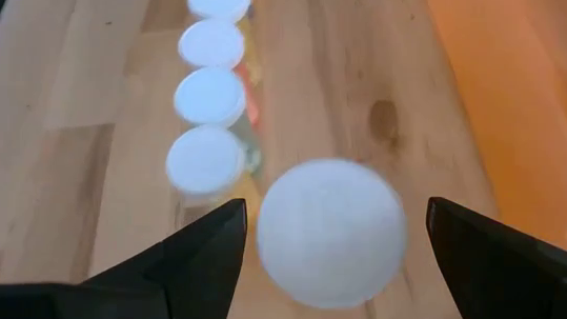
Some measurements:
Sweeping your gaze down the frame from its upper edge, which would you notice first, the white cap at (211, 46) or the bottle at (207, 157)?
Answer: the white cap
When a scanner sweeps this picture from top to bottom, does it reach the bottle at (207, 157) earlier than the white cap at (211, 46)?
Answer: no
